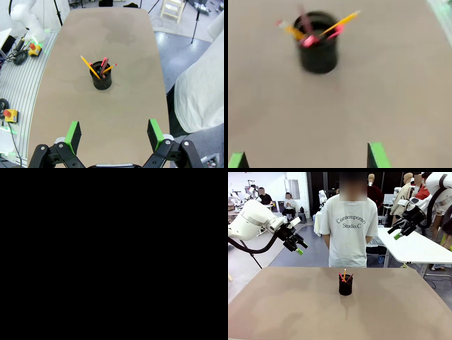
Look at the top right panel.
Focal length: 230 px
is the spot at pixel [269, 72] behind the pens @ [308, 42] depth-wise Yes.
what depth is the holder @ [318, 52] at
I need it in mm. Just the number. 399
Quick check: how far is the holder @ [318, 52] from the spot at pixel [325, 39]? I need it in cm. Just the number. 2.8
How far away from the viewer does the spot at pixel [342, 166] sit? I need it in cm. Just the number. 39.6
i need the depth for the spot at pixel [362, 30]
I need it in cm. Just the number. 52.4
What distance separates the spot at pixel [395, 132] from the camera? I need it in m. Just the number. 0.426
